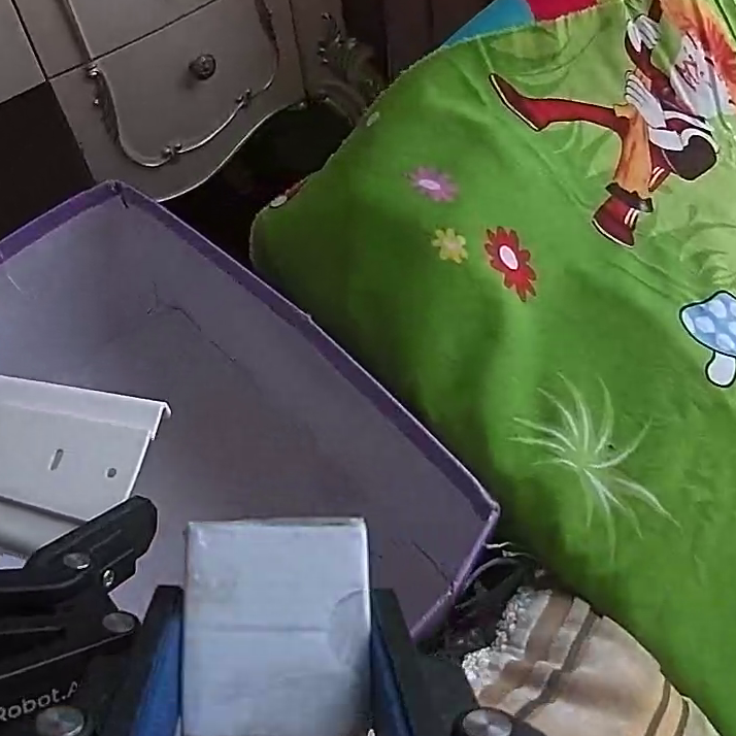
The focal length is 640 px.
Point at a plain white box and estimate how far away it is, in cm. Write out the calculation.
Location: (275, 613)
Endpoints: (184, 630), (369, 630)
Size in the image = 369 - 184 = 185 px
Real size: about 3.3 cm
Depth = focal length * real size / size in the image = 640 * 3.3 / 185 = 11.4 cm
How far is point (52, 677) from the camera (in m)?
0.11
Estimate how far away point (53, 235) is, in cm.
35.9
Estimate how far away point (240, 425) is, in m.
0.39
